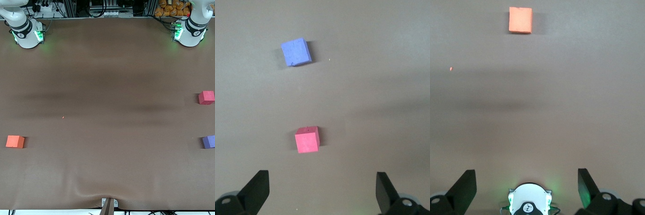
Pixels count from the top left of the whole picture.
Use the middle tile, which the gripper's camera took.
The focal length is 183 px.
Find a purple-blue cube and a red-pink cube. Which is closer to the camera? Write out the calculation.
Purple-blue cube: pixel (296, 52), depth ≈ 47.3 cm
Red-pink cube: pixel (307, 140), depth ≈ 53.0 cm
Depths: 47.3 < 53.0
Closer: purple-blue cube
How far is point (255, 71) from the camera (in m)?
0.541
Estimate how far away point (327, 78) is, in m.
0.545
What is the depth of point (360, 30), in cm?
51.4
